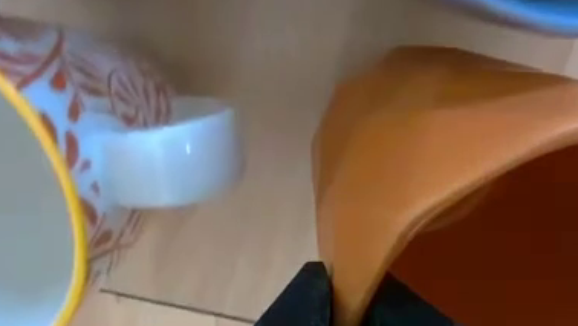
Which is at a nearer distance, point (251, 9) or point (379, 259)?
point (379, 259)

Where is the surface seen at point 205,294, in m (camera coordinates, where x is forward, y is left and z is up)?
(0.219, 0.037, -0.059)

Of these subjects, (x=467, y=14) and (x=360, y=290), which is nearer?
(x=360, y=290)

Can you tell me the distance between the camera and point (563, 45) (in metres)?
0.21

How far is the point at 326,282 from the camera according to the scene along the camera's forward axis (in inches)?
3.63

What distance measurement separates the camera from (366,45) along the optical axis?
0.18m

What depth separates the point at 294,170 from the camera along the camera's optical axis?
199 millimetres

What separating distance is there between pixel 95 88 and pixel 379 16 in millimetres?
105

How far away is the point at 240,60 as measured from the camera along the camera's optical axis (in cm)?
19.0

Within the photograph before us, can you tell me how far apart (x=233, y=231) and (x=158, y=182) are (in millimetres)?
106

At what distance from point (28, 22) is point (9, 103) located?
0.04 metres

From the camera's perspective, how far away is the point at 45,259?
0.357 feet

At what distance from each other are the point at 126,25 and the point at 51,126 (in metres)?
0.10

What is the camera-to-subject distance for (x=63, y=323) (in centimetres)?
10.5

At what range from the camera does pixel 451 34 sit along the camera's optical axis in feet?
0.60

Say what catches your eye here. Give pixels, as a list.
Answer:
- thin orange wall (350,242)

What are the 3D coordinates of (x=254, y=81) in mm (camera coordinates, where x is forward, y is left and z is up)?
(191, 13, 31)

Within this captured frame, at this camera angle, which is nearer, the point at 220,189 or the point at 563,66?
the point at 220,189
